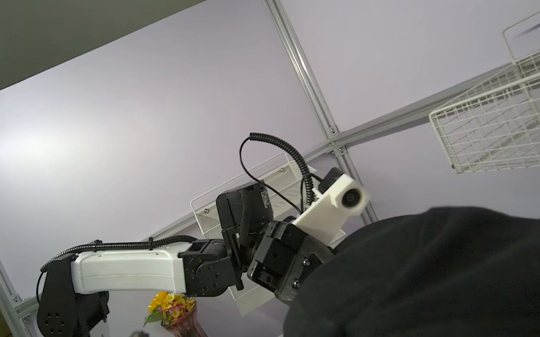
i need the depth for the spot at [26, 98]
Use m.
I'd say 0.673 metres.
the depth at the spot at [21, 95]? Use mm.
It's 670 millimetres away.
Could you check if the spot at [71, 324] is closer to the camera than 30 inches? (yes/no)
Yes.
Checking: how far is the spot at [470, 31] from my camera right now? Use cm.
About 48.2 centimetres.
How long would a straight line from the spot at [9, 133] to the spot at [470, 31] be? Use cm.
About 104.1 centimetres apart.
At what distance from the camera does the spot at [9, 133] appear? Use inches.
The spot at [9, 133] sits about 25.7 inches away.
